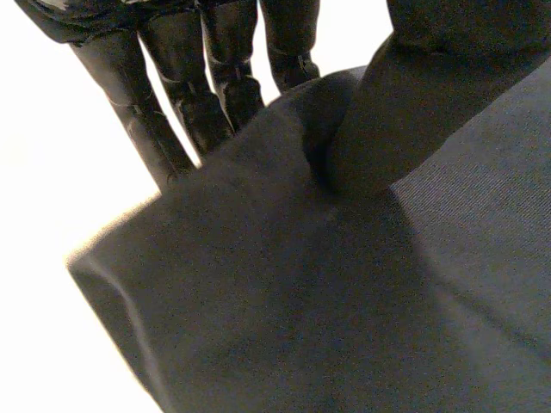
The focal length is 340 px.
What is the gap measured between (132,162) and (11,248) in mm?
202

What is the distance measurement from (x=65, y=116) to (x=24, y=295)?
263mm

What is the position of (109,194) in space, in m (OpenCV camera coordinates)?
(-0.256, -0.024, 0.518)

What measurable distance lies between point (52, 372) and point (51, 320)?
76 millimetres

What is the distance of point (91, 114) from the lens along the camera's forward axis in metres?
0.510

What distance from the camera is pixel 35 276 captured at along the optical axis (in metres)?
0.476

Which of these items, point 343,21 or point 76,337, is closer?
point 76,337

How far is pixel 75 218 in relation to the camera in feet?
1.634

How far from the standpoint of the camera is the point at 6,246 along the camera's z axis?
0.464 metres

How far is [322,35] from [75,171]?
52.0cm

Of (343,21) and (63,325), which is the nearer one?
(63,325)

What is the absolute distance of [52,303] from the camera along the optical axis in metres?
0.484

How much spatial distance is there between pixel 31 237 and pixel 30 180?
82 millimetres

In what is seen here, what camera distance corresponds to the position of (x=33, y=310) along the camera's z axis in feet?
1.555

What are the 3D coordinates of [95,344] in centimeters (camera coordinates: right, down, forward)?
(-27.4, 20.4, 50.6)

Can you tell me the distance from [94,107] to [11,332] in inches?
13.47

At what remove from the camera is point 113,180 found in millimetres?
520

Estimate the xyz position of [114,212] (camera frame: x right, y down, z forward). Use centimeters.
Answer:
(-25.0, 0.4, 51.9)

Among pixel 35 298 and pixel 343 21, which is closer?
pixel 35 298

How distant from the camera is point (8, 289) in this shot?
463 mm

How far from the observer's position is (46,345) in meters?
0.480
